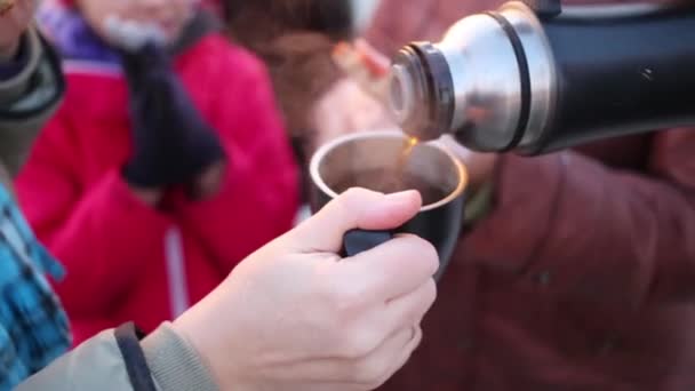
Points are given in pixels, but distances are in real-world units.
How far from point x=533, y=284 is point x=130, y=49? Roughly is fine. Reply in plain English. I get 45 cm.
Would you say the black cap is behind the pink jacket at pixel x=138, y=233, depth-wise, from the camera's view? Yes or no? no
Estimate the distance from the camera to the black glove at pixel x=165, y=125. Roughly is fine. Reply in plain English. 116 cm.
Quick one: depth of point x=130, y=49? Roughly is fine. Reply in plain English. About 116 cm.
